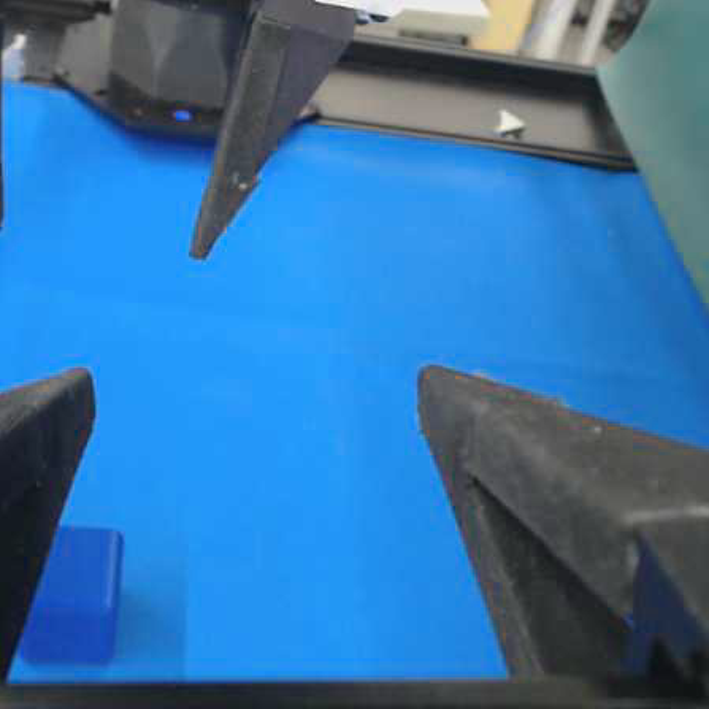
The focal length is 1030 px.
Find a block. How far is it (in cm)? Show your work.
Location: (76, 595)
Opposite edges: (66, 663), (78, 527)
Apparent span = √((78 - 66)² + (663 - 527)²) = 137 px
Actual span ≈ 5.5 cm
Depth = focal length × actual span / apparent span = 1030 × 5.5 / 137 = 41.4 cm
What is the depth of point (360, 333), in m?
0.62
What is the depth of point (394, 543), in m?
0.50
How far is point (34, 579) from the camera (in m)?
0.13
